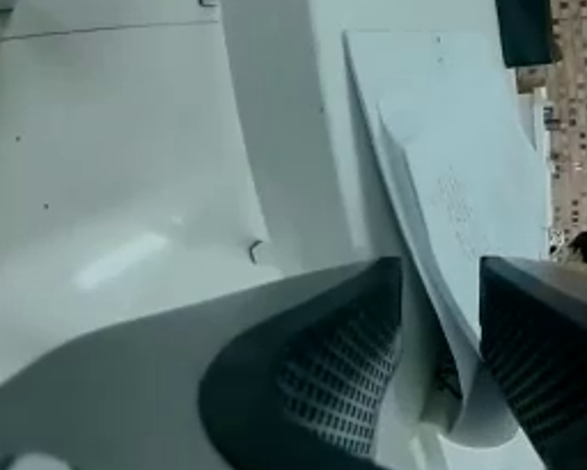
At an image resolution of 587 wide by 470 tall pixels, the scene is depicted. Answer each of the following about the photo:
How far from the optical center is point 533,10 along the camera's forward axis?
0.899ft

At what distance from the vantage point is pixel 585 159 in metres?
1.589

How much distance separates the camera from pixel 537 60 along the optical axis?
12.29 inches

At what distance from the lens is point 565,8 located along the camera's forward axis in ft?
3.909

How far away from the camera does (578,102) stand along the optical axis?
1432mm
